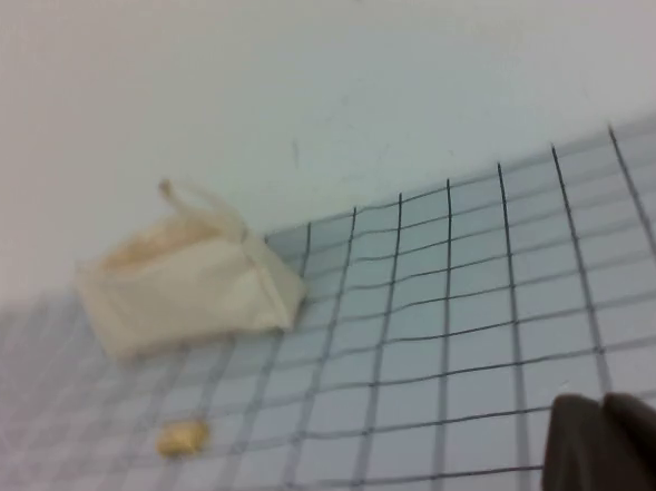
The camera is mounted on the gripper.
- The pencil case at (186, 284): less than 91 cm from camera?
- yes
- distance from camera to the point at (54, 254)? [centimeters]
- Depth: 78.5 cm.
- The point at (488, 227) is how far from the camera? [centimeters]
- Approximately 56.4 cm.
